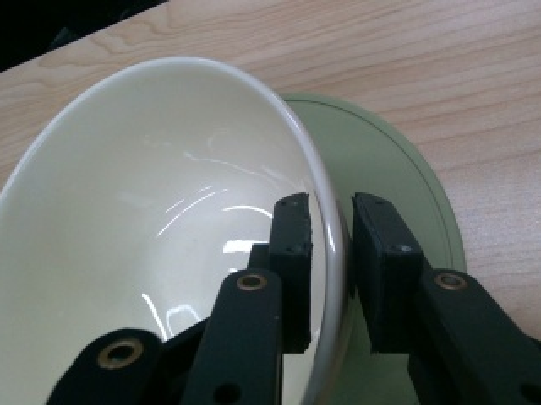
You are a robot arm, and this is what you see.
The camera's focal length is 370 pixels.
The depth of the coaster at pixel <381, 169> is fourteen centimetres.
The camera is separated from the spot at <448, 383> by five centimetres.
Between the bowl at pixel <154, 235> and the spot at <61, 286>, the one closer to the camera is the spot at <61, 286>.
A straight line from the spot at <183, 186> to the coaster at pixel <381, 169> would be eight centimetres long.
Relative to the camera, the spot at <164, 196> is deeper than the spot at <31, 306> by four centimetres.
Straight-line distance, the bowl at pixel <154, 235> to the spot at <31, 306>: five centimetres.
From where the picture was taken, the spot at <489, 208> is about twelve centimetres away.
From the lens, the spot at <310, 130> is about fifteen centimetres away.
